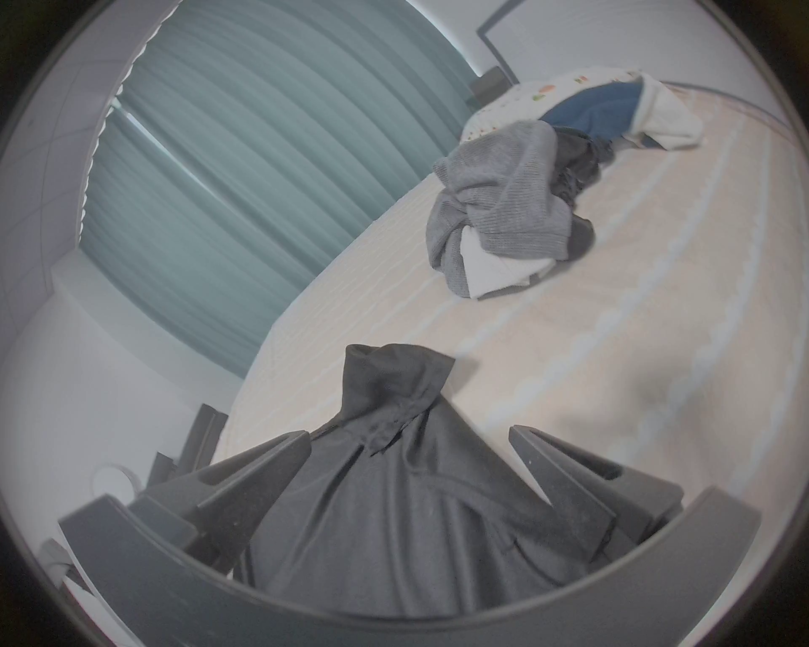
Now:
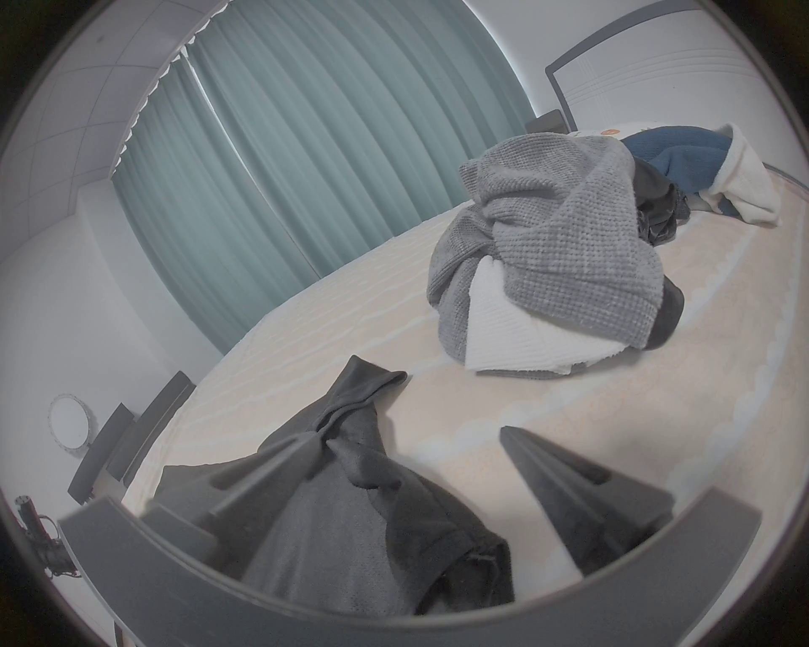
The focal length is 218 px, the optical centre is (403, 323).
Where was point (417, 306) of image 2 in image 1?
[423, 272]
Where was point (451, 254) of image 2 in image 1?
[441, 230]
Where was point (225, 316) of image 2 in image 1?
[231, 339]
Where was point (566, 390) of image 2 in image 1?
[530, 293]
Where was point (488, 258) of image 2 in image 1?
[467, 227]
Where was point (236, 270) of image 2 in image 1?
[230, 293]
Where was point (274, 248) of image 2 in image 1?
[262, 261]
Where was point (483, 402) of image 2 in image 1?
[486, 313]
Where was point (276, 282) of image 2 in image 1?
[272, 292]
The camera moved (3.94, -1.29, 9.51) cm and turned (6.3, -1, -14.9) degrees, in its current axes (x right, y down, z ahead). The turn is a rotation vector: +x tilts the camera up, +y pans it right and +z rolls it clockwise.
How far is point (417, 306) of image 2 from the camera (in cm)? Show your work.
Same point in image 1: (423, 272)
Lens distortion: small
Without the rotation = (423, 272) rotated by (-6.3, 1, 14.9) degrees = (436, 304)
Parallax in x = 436 - 417 = 19 px
Pixels from centre = 436 - 403 = 33 px
Depth = (focal length · move right - pixels from centre · move ahead) / parallax = (218 · 3.94 - 33 · 9.51) / 19 = (858.92 - 313.83) / 19 = 545.09 / 19 = 28.7 cm
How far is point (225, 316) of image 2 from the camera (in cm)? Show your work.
Same point in image 1: (231, 339)
Lens distortion: too large to triangulate
Depth by eye ≈ 172.0 cm
